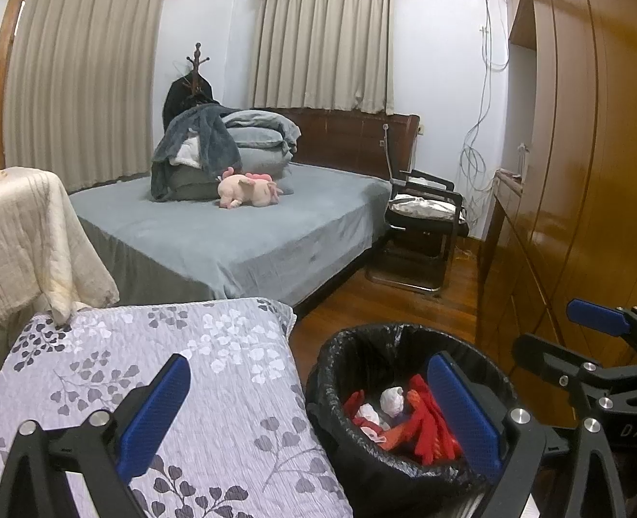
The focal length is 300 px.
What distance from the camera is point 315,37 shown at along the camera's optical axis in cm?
221.9

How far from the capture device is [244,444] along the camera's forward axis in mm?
311

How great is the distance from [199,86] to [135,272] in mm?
2380

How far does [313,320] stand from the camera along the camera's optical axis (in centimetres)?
137.9

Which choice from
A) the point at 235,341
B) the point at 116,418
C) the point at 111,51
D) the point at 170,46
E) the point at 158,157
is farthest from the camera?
the point at 170,46

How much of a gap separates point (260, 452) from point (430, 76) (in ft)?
8.80

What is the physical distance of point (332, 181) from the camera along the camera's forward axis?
2.05 m

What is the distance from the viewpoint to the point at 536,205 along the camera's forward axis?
0.81 meters

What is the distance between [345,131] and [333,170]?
423mm

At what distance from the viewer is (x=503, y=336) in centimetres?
83.9

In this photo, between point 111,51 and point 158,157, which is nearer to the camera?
point 158,157

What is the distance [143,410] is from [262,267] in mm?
928

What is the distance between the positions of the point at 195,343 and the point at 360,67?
2581mm

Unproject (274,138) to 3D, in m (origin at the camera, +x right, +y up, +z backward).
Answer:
(-0.232, 0.652, -1.498)

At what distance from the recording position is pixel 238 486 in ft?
0.84

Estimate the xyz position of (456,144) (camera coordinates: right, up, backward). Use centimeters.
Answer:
(114.5, 95.0, -212.9)

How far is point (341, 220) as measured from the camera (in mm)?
1474

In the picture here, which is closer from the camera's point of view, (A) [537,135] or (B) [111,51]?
(A) [537,135]

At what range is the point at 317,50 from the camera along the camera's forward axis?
2.27 m

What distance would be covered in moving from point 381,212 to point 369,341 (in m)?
1.58

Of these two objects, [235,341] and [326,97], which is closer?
[235,341]

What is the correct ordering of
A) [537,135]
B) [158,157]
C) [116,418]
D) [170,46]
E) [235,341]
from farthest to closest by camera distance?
[170,46] → [158,157] → [537,135] → [235,341] → [116,418]

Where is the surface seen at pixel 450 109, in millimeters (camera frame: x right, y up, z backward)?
(1097, 1243, -2060)
